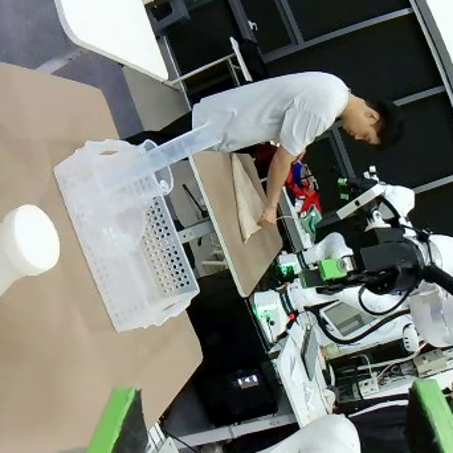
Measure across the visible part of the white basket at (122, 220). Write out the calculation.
Real size ~ 30.3 cm
Edges: (101, 142), (165, 320)
Size in the image = sqrt((165 - 101)**2 + (320 - 142)**2) = 189 px
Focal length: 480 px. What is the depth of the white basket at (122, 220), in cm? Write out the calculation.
Distance from the camera = focal length * real size / size in the image = 480 * 30.3 / 189 = 77.0 cm
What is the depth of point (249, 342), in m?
1.966
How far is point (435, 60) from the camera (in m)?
4.216
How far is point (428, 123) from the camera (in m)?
4.404
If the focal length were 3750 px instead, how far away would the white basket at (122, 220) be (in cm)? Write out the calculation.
Distance from the camera = focal length * real size / size in the image = 3750 * 30.3 / 189 = 601.2 cm
